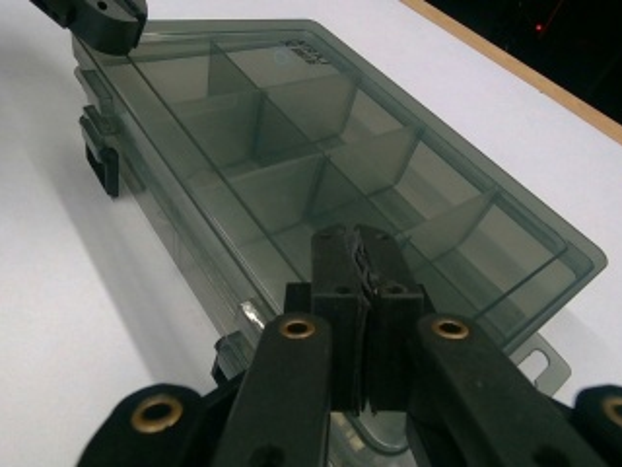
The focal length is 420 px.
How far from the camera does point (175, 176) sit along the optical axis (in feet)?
0.465

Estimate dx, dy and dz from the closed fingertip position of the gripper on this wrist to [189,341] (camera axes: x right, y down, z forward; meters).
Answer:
(-0.053, 0.032, 0.040)

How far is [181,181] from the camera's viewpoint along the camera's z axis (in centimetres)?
14.0

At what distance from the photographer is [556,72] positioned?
5.668ft

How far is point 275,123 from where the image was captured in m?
0.193

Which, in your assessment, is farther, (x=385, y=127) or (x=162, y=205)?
(x=385, y=127)

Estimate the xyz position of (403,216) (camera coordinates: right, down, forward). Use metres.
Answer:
(0.047, -0.008, 0.216)

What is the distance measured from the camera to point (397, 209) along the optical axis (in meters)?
0.219

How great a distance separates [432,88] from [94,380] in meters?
0.303

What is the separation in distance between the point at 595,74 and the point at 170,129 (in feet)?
5.284

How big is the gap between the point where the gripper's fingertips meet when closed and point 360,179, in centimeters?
10.1

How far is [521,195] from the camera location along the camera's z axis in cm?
18.3

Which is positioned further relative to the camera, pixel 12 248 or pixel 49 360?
pixel 12 248

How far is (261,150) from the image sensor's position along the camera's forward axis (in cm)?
21.0

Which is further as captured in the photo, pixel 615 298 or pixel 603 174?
pixel 603 174

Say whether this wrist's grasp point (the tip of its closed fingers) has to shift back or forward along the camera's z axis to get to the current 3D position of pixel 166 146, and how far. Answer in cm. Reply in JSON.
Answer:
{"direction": "forward", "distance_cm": 3.8}

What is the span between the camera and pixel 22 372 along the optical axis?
0.437ft

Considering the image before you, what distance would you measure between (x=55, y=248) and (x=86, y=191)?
32 mm

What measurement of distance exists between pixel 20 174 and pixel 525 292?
0.689ft

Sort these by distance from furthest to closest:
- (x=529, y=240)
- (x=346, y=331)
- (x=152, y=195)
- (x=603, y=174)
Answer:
1. (x=603, y=174)
2. (x=529, y=240)
3. (x=152, y=195)
4. (x=346, y=331)

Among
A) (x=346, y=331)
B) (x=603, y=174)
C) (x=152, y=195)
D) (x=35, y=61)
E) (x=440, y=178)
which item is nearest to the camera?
(x=346, y=331)

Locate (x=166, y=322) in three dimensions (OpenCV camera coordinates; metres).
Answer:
(-0.053, 0.033, 0.155)

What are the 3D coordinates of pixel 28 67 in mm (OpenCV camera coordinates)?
(-157, -92, 234)

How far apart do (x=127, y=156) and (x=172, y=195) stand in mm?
43

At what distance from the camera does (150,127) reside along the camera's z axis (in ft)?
0.508

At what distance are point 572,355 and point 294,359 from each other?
17.7 cm

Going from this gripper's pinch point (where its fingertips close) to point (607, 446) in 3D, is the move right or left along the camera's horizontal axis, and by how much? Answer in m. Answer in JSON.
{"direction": "right", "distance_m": 0.025}
